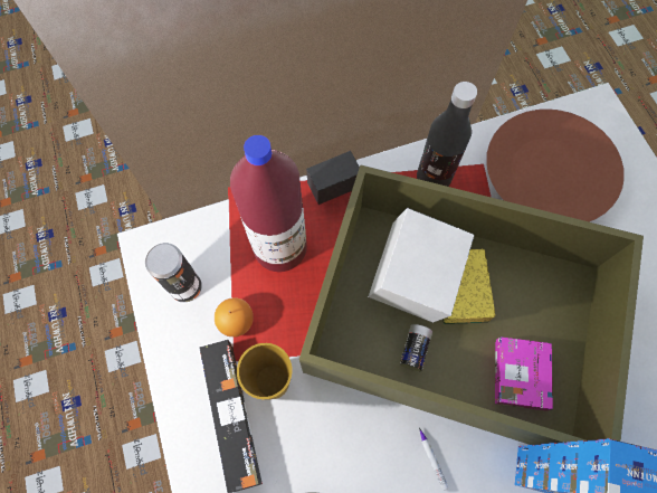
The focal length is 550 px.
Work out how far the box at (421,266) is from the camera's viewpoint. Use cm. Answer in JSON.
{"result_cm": 77.2}

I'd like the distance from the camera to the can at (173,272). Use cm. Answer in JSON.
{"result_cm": 75.1}

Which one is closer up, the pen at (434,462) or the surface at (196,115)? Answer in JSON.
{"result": "pen at (434,462)"}

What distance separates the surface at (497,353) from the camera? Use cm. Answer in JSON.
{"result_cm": 82.8}

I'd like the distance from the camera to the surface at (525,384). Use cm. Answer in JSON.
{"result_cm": 80.0}

